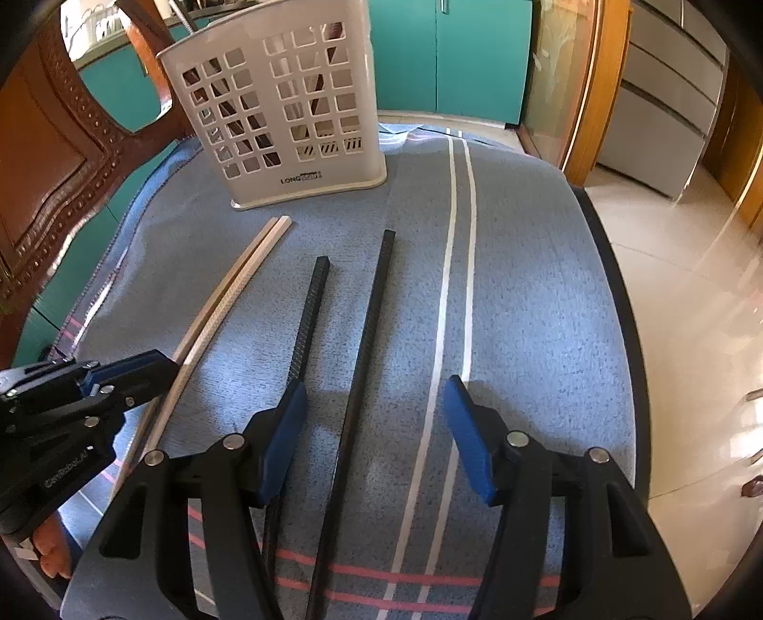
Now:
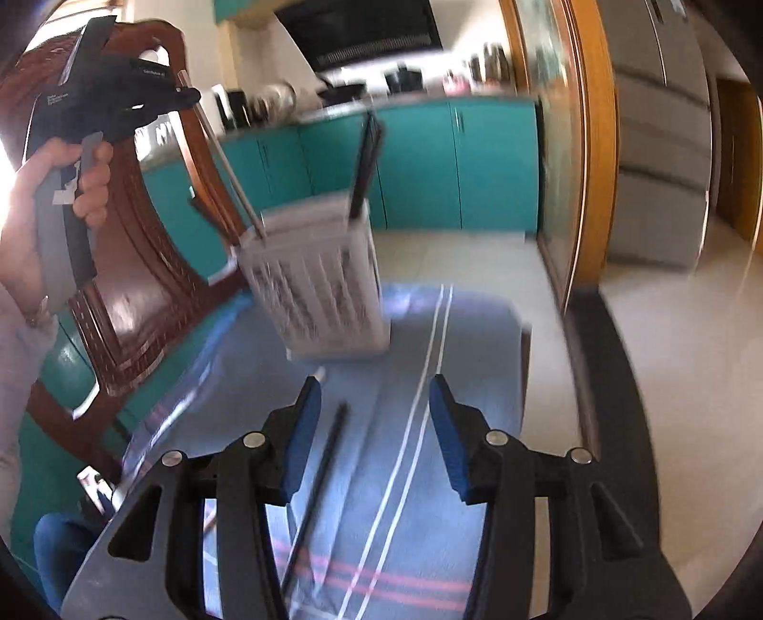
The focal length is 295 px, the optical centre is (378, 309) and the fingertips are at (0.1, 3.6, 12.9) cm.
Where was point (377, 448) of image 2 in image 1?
[393, 333]
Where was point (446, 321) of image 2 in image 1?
[468, 153]
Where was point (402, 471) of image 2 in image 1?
[447, 363]
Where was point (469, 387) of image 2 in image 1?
[527, 234]
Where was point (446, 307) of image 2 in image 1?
[462, 142]
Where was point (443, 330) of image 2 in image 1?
[467, 162]
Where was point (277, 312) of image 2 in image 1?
[219, 138]
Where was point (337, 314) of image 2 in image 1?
[312, 124]
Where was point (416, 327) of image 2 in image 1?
[422, 157]
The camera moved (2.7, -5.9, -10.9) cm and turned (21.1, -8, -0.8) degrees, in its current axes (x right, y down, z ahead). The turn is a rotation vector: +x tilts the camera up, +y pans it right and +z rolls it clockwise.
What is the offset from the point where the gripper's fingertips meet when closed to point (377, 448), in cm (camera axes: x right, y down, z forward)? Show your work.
Match in image 1: (393, 333)
Lens distortion: small
With the camera's turn undone = (393, 333) rotated by (-21.1, 8, 0.8) degrees = (438, 454)
Disparity in x = 438 - 377 = 61 px
Pixels from centre = 438 - 378 = 60 px
Depth = (focal length × move right - pixels from centre × move ahead) / disparity = (295 × 2.7 - 60 × (-10.9)) / 61 = (796.5 - (-654)) / 61 = 1450.5 / 61 = 23.8 cm
Right of the camera ≈ 0.0 cm
Down from the camera ≈ 12.2 cm
From the fingertips = (right, down, depth) - fingertips = (0.0, 12.2, 23.8) - (0.1, 3.6, 12.9) = (-0.1, 8.6, 10.9) cm
If I closed now, would that point be between the fingertips? no
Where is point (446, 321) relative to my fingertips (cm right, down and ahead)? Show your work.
Match in image 1: (468, 153)
Lens distortion: too large to triangulate
Depth by eye ≈ 34.7 cm
Right of the camera ≈ 8.2 cm
Down from the camera ≈ 1.4 cm
From the fingertips = (right, down, depth) - fingertips = (8.2, 1.4, 34.7) - (0.1, 3.6, 12.9) = (8.1, -2.2, 21.8) cm
If I closed now, would that point be between the fingertips? no
